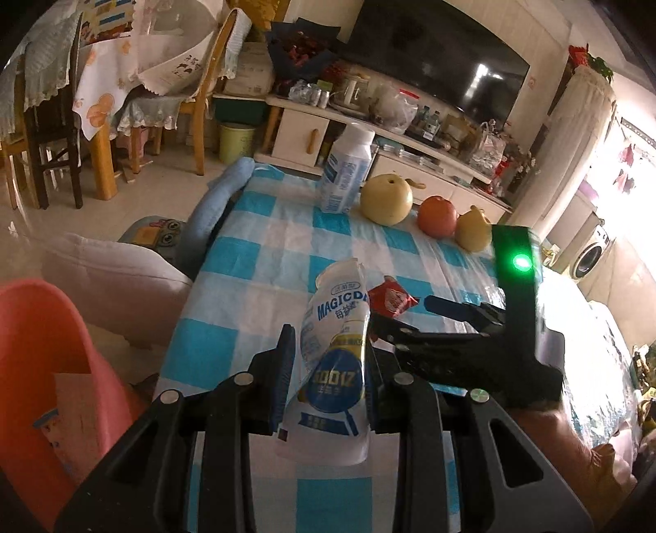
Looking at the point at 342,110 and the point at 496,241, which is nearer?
the point at 496,241

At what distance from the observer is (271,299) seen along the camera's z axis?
0.228 m

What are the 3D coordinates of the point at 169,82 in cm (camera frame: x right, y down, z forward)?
(-68.4, -81.8, 72.0)

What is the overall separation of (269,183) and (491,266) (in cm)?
44.0

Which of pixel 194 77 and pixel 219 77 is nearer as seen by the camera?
pixel 194 77

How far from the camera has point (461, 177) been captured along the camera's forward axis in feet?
4.505

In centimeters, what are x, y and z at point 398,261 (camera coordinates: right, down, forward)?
(10.0, -0.8, 33.1)

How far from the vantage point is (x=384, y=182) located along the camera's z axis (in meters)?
0.353

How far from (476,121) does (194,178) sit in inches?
71.07

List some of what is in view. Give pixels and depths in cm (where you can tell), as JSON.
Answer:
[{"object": "pink bin", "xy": [45, 369]}, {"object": "checked tablecloth", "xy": [263, 263], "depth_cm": 25.8}]

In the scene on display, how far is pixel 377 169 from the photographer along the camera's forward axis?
1296 millimetres

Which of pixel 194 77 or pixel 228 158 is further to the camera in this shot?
pixel 228 158

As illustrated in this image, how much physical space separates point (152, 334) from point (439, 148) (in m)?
1.604

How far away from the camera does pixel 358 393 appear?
0.083 metres

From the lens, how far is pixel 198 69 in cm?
75.5

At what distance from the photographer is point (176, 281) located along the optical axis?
21.1cm

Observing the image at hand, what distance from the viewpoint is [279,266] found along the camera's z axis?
0.261 meters

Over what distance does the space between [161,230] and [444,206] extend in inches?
22.96
